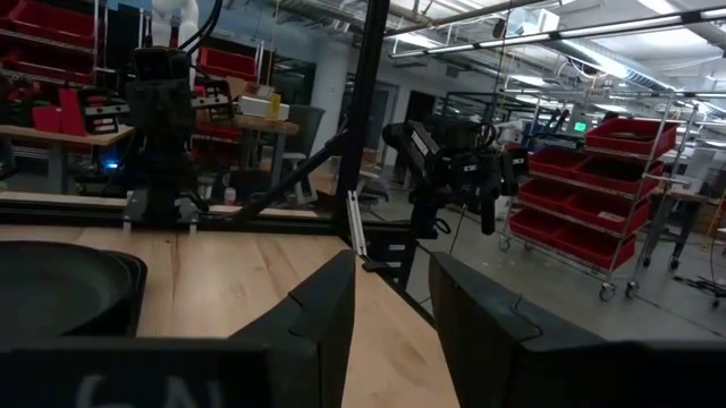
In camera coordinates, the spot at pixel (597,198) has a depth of 3101 millimeters.
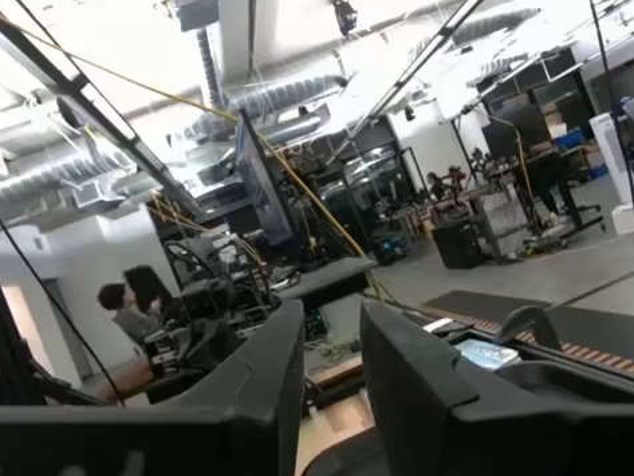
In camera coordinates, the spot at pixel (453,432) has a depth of 63 millimeters.
